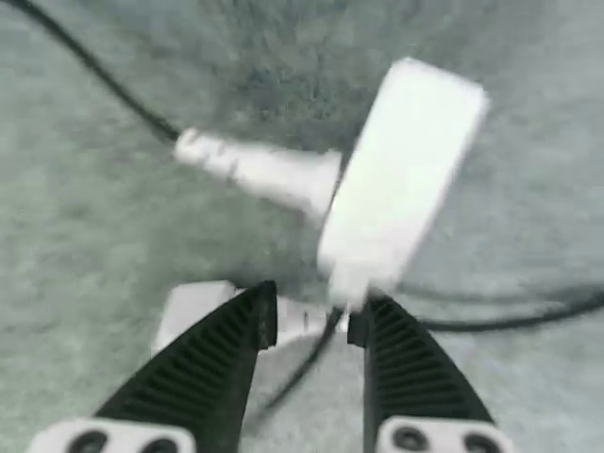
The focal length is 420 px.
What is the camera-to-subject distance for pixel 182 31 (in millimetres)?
106

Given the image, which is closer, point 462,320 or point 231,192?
point 231,192

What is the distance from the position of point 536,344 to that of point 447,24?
116 mm

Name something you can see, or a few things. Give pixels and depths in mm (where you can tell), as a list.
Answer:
- socket block (406, 169)
- thin cord (312, 355)
- white plug (260, 169): 116 mm

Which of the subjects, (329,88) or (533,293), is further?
(533,293)

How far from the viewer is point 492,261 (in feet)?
0.453

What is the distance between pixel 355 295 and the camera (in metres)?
0.122

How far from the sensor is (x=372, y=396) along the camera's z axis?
86 mm

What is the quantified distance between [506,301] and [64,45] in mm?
153

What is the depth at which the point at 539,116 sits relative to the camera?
0.371 feet

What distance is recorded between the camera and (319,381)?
170 millimetres

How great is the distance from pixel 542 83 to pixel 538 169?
24mm

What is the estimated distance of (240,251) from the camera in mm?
141

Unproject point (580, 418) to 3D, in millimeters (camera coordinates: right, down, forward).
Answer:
(109, 78, 172)

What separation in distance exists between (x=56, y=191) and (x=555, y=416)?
8.00 inches

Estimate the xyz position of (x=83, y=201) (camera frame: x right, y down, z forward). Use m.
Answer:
(-0.072, -0.008, 0.135)

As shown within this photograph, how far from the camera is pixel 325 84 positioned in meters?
0.111

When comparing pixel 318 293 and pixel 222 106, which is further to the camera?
pixel 318 293
